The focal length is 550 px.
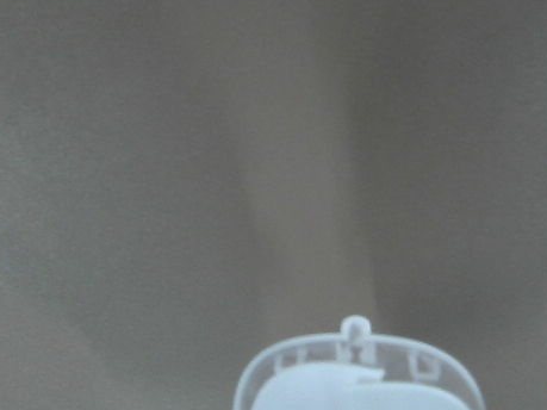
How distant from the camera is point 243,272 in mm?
187

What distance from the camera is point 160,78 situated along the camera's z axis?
155 millimetres

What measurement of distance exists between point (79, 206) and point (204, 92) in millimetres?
56

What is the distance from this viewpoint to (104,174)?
6.72 inches

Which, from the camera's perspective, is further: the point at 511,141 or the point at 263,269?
the point at 263,269

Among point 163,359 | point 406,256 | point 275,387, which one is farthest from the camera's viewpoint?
point 163,359

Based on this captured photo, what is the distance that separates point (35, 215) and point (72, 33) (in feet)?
0.20

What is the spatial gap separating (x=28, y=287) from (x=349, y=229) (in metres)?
0.11

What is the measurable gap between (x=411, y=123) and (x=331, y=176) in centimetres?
2.9

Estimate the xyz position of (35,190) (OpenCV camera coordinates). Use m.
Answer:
(-0.072, -0.005, 0.173)

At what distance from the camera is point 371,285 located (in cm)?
18.6

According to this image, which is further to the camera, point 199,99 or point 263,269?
point 263,269

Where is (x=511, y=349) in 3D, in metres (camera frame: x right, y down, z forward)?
(0.088, 0.054, 0.200)

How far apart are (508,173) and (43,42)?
0.14 meters

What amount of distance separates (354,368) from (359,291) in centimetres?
5.2

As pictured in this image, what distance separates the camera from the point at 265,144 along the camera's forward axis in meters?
0.17

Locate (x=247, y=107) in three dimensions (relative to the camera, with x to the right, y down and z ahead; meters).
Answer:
(-0.007, -0.028, 0.159)

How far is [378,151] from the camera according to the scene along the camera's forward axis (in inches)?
6.28

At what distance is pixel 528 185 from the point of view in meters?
0.16

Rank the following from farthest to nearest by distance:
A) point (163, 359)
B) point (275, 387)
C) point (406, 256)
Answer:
point (163, 359), point (406, 256), point (275, 387)

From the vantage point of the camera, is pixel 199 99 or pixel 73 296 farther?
pixel 73 296

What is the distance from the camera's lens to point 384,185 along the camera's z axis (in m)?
0.17

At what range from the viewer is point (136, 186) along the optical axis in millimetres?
173
